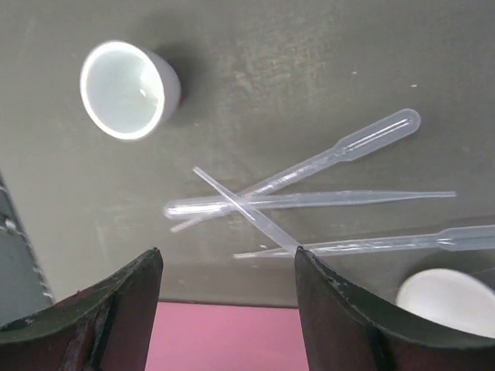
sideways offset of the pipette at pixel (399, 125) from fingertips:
8.3 cm to the right.
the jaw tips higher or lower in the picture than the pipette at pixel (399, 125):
Lower.
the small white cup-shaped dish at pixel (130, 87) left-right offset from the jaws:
5.2 cm to the left.
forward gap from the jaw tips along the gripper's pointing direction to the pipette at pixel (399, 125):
6.2 cm.
